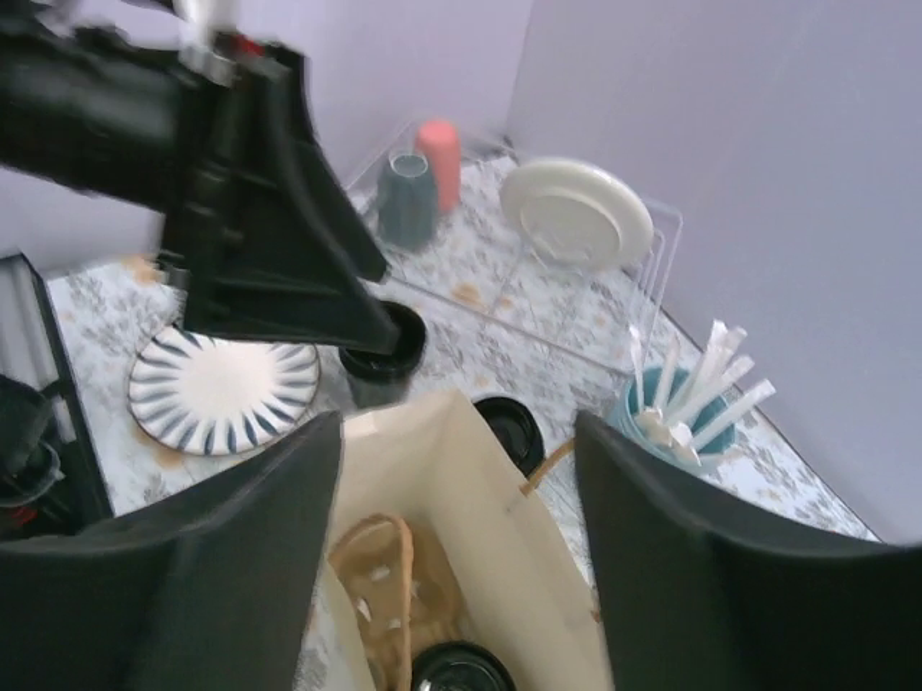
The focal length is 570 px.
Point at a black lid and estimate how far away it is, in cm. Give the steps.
Location: (455, 665)
Edge pixels: (414, 666), (503, 666)
Apparent span = 503 − 414 = 89 px
Actual span ≈ 6.4 cm
Distance from the camera = focal length × actual span ÷ apparent span = 570 × 6.4 ÷ 89 = 41.0 cm
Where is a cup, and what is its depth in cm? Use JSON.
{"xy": [379, 380], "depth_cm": 55.5}
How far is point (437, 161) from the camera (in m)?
0.748
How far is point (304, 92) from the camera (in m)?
0.288
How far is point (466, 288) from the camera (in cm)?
77.7
